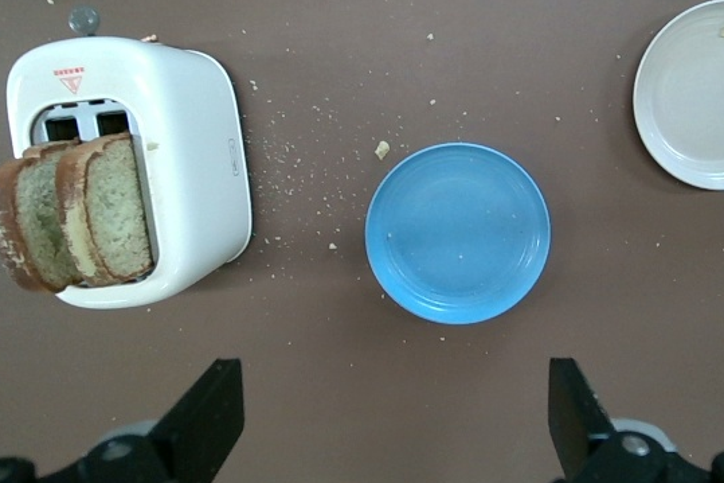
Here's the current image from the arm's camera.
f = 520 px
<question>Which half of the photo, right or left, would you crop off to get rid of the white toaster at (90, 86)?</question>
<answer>left</answer>
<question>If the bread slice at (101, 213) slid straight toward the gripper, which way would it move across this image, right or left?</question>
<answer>right</answer>
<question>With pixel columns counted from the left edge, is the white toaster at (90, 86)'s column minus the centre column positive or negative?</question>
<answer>negative</answer>
